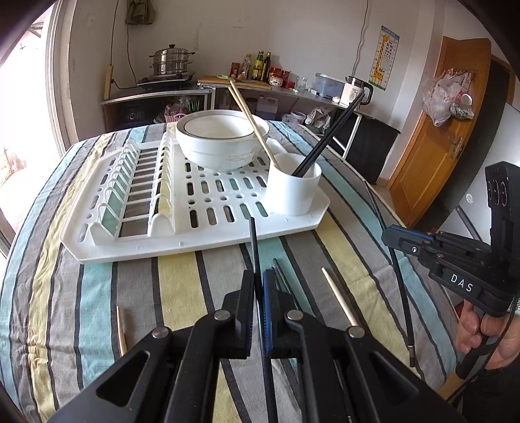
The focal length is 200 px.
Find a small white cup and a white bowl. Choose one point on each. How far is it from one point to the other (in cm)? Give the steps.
Small white cup: at (289, 196), depth ≈ 24.4 cm
White bowl: at (217, 140), depth ≈ 24.9 cm
Difference in the image plane ≈ 12.1 cm
Depth difference = 24.9 − 24.4 = 0.5 cm
Distance = √(difference in the image plane² + depth difference²) = √(12.1² + 0.5²) = 12.1 cm
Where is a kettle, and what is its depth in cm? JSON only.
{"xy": [354, 86], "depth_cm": 97.0}
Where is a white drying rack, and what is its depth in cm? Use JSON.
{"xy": [145, 201], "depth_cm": 25.0}
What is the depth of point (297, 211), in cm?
26.1
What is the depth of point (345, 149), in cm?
134.9
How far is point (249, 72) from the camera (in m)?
1.200
